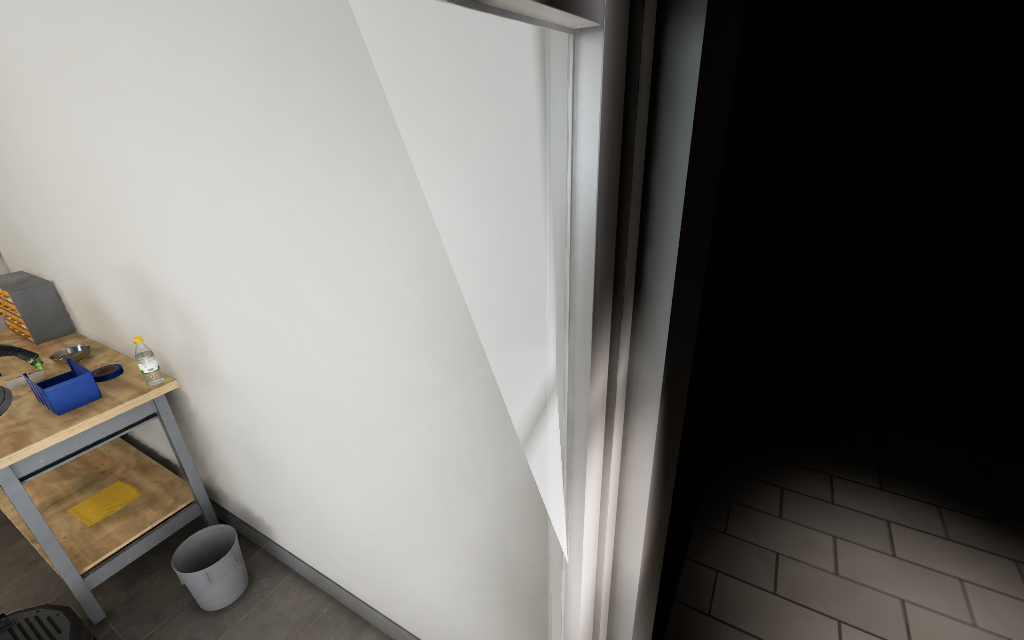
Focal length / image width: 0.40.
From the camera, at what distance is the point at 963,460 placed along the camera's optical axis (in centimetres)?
260.3

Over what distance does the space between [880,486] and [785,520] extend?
64.7 cm

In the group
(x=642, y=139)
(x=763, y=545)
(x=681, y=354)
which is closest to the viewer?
(x=642, y=139)

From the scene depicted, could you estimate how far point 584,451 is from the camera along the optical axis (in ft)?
2.03

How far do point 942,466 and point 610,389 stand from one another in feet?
10.07

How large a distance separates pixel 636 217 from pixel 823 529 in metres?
2.43

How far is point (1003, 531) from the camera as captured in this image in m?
2.18

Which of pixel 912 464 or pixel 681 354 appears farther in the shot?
pixel 912 464

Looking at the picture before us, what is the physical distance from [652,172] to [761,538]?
2.29 metres

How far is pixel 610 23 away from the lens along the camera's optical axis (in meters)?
0.42

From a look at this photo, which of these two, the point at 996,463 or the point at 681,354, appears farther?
the point at 996,463

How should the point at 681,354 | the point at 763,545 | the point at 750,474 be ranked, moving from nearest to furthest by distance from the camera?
the point at 681,354, the point at 763,545, the point at 750,474

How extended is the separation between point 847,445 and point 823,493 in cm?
51.6

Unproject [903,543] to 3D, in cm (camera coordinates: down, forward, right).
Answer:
(104.5, 213.9, 183.0)

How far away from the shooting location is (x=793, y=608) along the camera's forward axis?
6.188 ft

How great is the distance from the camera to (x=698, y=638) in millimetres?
1795

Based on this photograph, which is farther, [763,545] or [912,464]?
[912,464]

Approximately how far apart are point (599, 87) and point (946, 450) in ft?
11.40

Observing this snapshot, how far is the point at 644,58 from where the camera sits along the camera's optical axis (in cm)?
48.0

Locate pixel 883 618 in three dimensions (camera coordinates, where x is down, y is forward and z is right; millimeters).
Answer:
(1198, 1837, 1491)

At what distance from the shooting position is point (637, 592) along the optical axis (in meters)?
0.84

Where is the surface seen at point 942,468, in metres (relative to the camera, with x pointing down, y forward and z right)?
(0.829, 2.554, 2.403)

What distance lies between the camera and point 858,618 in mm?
1841
